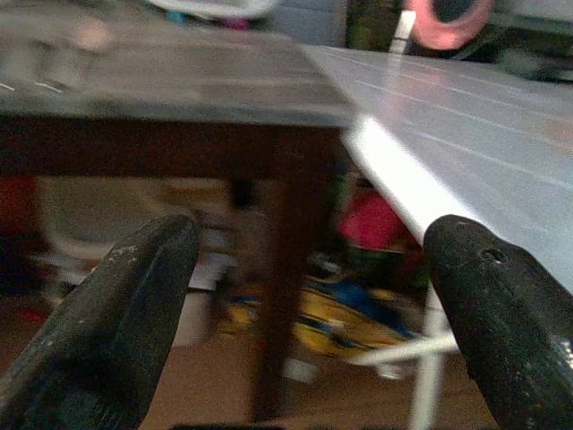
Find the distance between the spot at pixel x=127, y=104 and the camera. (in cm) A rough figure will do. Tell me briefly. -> It's about 31 centimeters away.
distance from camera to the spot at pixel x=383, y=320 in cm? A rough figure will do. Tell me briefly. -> It's roughly 82 centimeters from the lens.
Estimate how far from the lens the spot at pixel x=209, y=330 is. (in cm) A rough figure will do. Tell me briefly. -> I'd estimate 89 centimeters.
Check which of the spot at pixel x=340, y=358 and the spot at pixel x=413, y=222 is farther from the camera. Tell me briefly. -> The spot at pixel x=340, y=358 is further.
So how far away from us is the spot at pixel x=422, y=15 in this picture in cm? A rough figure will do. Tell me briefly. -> Its depth is about 59 centimeters.
